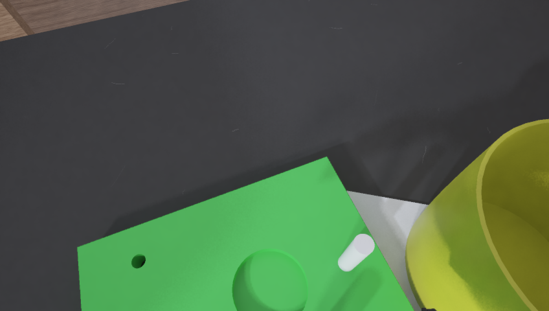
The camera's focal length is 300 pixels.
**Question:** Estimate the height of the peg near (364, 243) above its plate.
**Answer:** Around 1.8 in.

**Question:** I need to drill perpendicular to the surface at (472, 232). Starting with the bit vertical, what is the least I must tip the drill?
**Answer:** Around 90 degrees.

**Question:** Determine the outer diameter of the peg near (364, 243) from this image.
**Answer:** Around 0.4 in.

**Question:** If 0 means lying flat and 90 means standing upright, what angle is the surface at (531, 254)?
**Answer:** Around 0 degrees.

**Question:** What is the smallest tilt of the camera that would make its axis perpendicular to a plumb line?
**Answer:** Around 59 degrees.

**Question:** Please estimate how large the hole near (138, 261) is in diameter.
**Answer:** Around 0.3 in.

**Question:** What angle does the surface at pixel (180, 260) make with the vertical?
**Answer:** Around 90 degrees.

